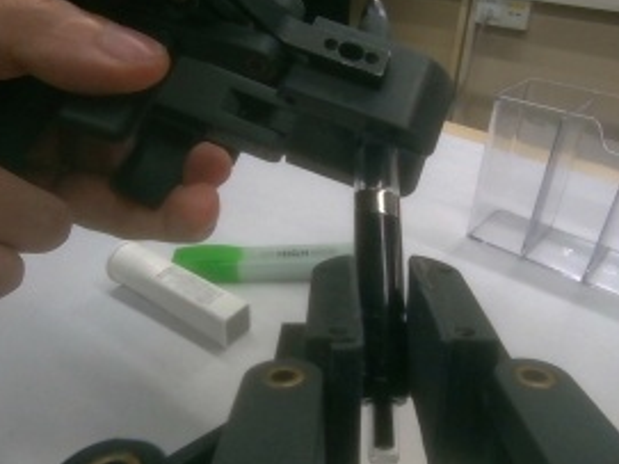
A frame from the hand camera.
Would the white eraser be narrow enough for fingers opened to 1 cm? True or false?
false
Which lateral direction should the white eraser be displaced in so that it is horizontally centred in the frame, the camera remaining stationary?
right
